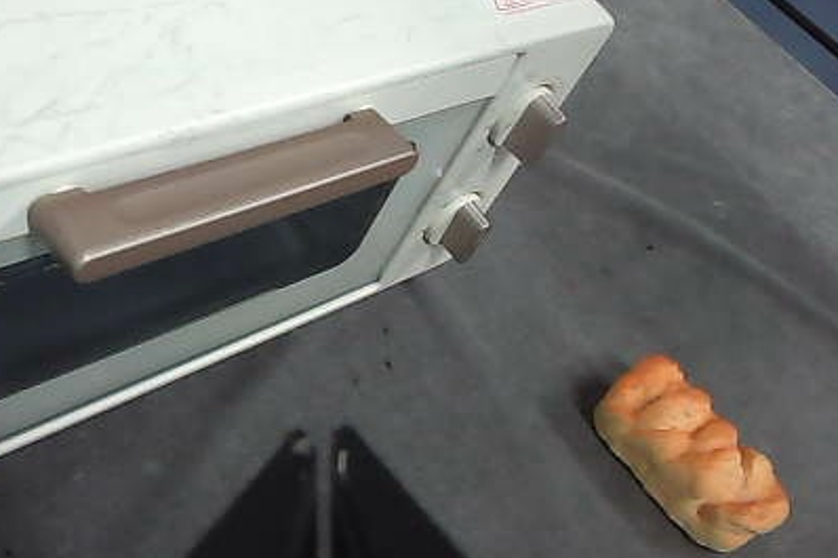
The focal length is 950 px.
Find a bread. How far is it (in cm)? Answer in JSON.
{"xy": [689, 451], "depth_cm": 50.1}
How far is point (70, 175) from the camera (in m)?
0.272
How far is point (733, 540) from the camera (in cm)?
49.6
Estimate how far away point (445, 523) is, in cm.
47.2
